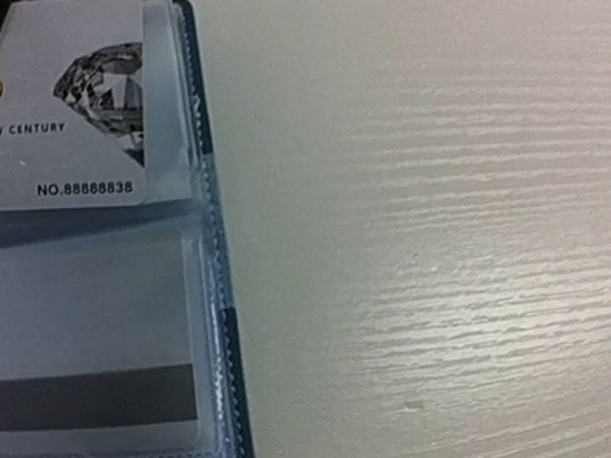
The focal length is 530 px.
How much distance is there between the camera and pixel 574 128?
0.156 metres

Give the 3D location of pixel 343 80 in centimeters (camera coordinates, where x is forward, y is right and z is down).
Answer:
(15.8, 1.2, -4.5)

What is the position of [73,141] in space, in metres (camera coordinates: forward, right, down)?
(0.116, -0.055, -0.021)

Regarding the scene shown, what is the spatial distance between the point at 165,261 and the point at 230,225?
0.023m

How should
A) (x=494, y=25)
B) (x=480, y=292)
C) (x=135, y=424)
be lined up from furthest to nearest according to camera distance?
(x=494, y=25), (x=480, y=292), (x=135, y=424)

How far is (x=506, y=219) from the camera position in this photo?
0.472 feet

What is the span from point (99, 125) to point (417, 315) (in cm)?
9.2

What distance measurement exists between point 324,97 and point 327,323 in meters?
0.067

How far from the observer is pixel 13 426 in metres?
0.106

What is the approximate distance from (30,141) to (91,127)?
0.63 inches

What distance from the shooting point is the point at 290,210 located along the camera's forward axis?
14.2 cm

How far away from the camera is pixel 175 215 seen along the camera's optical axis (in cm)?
13.0

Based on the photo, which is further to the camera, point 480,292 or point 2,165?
point 480,292

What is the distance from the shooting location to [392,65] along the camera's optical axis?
16.1 centimetres

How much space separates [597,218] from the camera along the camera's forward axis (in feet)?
0.477

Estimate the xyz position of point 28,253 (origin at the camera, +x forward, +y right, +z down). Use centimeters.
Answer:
(12.3, -7.1, 0.6)

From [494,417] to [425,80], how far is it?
10.0 cm

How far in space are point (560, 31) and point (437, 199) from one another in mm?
90

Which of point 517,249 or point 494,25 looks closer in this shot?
point 517,249

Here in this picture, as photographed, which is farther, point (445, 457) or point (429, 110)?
point (429, 110)

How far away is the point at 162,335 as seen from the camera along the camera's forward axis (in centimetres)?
11.8

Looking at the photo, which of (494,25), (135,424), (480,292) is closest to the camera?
(135,424)

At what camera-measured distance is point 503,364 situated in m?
0.130
